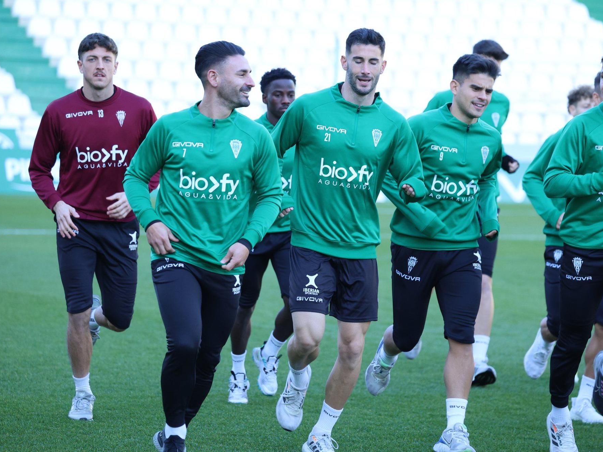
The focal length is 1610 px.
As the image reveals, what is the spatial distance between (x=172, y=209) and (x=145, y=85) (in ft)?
148

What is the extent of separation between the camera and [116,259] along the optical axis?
1034 cm

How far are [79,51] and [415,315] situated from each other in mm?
2750

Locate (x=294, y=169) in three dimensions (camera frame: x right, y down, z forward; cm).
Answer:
(-4, -33, 955)

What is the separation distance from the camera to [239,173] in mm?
8182

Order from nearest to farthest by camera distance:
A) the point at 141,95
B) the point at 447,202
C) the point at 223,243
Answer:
the point at 223,243, the point at 447,202, the point at 141,95

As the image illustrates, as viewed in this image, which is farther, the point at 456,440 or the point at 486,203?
the point at 486,203

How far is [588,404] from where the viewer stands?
10798mm

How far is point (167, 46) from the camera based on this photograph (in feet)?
183

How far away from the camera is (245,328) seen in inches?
465

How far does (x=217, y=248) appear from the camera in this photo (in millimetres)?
8097

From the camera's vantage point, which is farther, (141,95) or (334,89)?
(141,95)

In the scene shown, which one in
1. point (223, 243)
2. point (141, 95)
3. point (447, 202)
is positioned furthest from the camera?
point (141, 95)

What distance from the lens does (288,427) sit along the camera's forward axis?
945 centimetres

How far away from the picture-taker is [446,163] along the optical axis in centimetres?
985

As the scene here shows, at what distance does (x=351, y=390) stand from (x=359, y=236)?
876 millimetres

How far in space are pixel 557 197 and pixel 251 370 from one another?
446 centimetres

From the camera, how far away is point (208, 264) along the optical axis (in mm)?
8121

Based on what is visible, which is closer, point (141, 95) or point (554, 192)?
point (554, 192)

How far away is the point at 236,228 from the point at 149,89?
44.9 metres

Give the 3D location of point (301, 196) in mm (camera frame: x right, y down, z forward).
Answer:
(2, -168, 9289)

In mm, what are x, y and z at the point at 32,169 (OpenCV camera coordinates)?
(-1737, -363, 10396)

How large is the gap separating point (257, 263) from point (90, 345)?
2160mm
